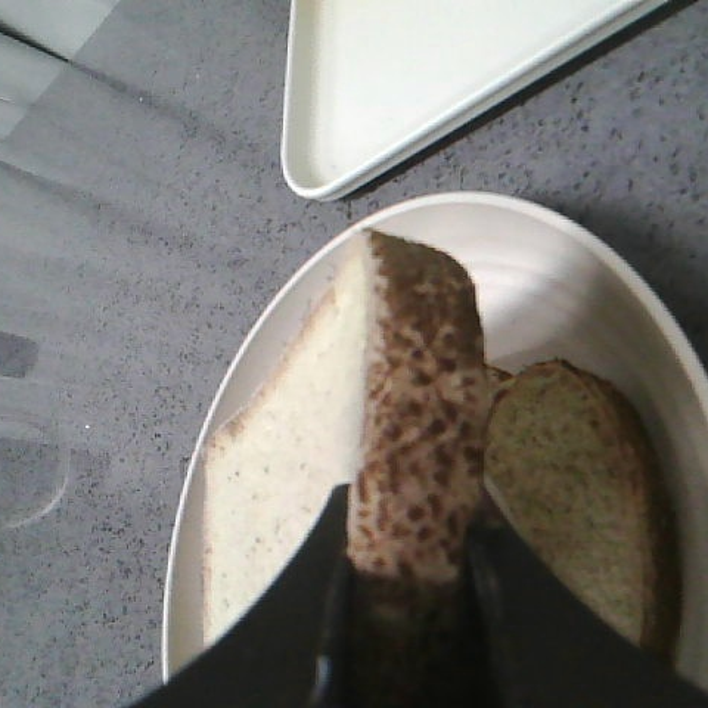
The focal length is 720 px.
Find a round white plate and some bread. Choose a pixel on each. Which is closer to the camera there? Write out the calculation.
Round white plate: at (556, 294), depth: about 17.7 cm
Bread: at (573, 475), depth: about 15.0 cm
Compare the depths: 15.0 < 17.7
Closer: bread
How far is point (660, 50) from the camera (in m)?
0.195
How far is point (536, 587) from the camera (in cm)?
8.1
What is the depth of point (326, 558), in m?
0.089
